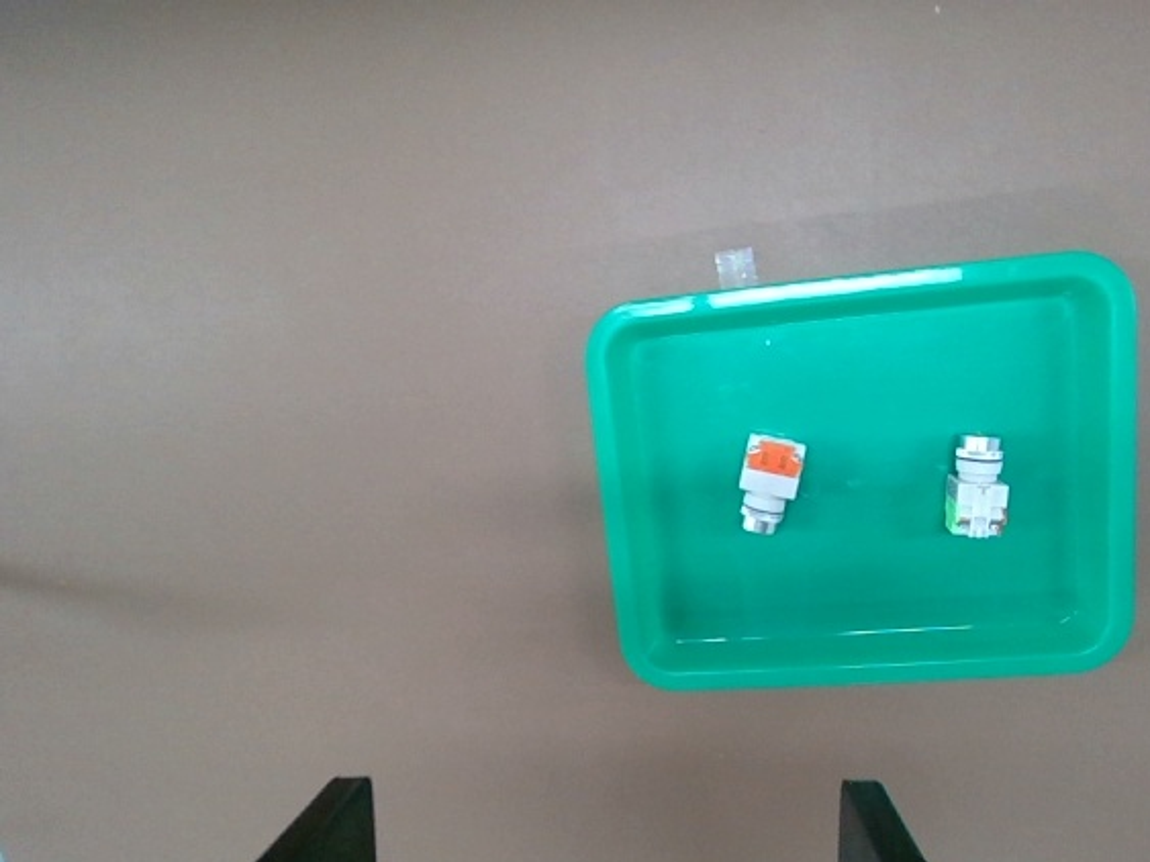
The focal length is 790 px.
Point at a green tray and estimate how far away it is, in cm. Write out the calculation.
Pixel: (873, 368)
Opposite edges: (603, 508), (1134, 455)
Apparent size = sqrt((1134 - 603)**2 + (508 - 455)**2) = 534 px
True size ~ 33.1 cm
Distance = focal length * true size / apparent size = 790 * 33.1 / 534 = 49.0 cm
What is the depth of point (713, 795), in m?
0.603
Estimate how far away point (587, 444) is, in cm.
55.0
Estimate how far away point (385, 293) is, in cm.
54.2
